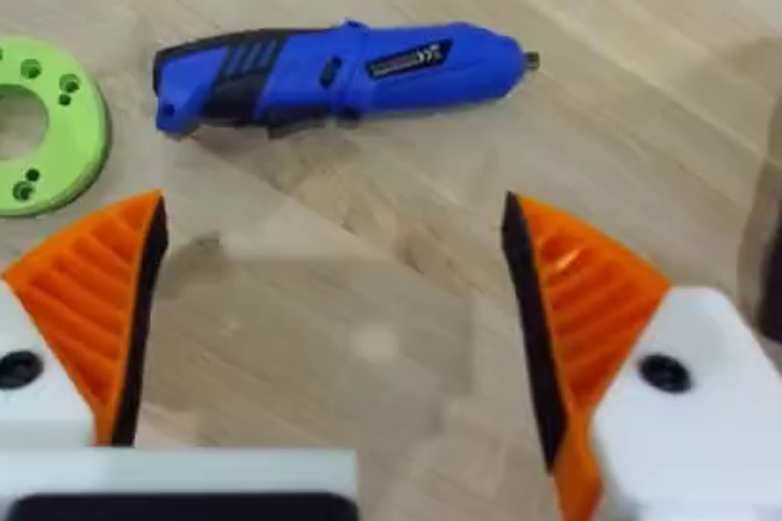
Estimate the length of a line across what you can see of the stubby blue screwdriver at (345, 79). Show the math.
Physical size: about 4.9 cm
Edge pixels: (341, 26), (349, 119)
Apparent size = sqrt((349 - 341)^2 + (119 - 26)^2) = 93 px
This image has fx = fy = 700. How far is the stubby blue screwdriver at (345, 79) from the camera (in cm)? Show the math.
Depth = focal length * physical size / apparent size = 700 * 4.9 / 93 = 36.9 cm
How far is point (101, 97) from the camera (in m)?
0.365
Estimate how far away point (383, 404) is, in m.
0.383
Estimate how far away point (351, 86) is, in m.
0.361
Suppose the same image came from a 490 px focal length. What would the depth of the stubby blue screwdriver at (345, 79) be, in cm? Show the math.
Depth = focal length * physical size / apparent size = 490 * 4.9 / 93 = 25.8 cm
